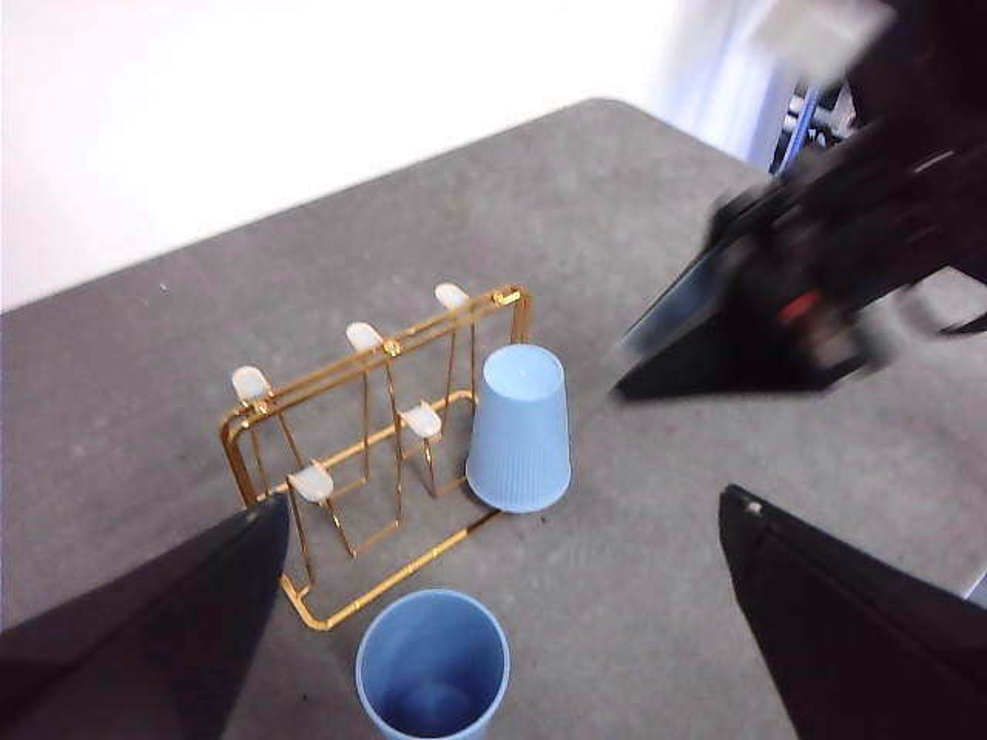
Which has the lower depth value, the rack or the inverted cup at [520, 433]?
the inverted cup
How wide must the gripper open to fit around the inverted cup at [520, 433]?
about 7.1 cm
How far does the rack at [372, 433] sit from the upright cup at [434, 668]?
about 23.3 cm
